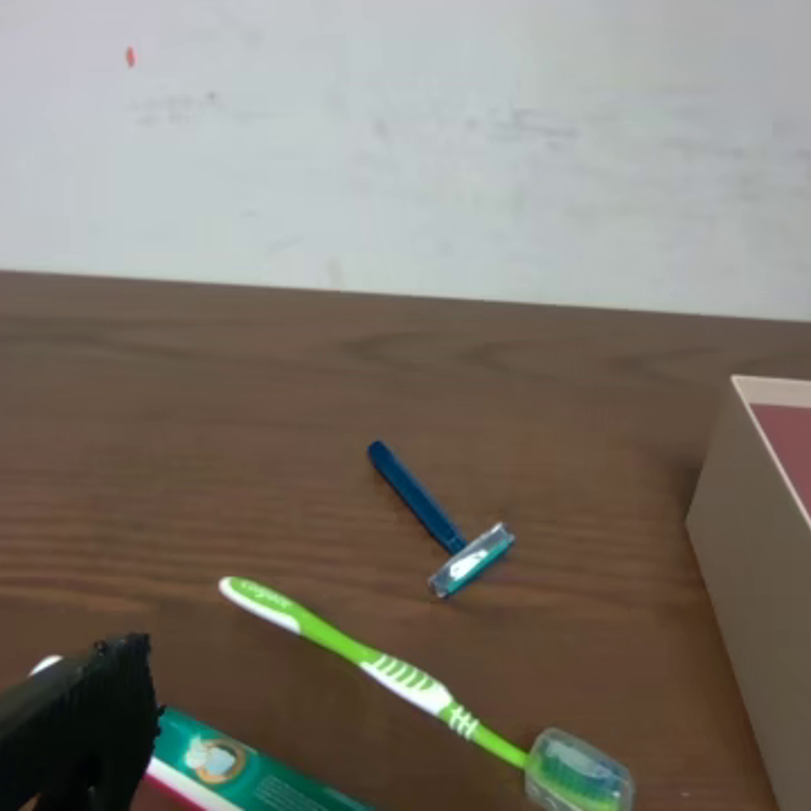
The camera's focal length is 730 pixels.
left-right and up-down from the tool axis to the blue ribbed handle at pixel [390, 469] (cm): 5 to the left / 13 down
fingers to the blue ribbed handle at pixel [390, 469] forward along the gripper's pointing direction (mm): 266
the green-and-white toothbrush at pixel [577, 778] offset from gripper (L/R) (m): 0.03 to the right
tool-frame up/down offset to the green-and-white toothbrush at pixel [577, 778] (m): 0.14 down
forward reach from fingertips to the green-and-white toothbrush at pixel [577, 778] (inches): 4
